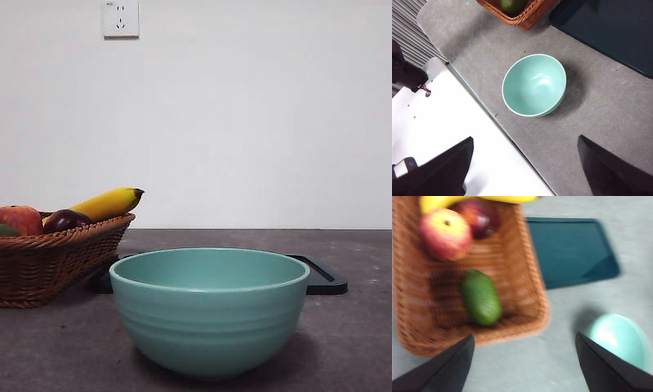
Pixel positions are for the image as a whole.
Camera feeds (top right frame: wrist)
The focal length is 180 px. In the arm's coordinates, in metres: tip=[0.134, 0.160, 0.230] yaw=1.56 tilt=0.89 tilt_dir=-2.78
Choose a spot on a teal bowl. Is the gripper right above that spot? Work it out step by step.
Teal bowl: at (534, 85)
Going straight down, the gripper lands at: (577, 167)
Error right in the picture: about -0.067 m
Error up in the picture: about 0.156 m
Picture right, in the arm's axes = (cos(yaw), sin(yaw)) = (cos(1.56), sin(1.56)) = (0.011, 1.000)
Picture up, in the arm's axes = (-sin(yaw), cos(yaw)) = (-1.000, 0.011)
Move = error right * picture right + error up * picture up = -0.067 * (0.011, 1.000) + 0.156 * (-1.000, 0.011) = (-0.157, -0.065) m
Target = tip + move = (0.134, 0.160) + (-0.157, -0.065) = (-0.023, 0.095) m
Distance to move = sqrt((-0.157)^2 + (-0.065)^2) = 0.170 m
Lined up (within 0.02 m)? 0.170 >= 0.02, so no
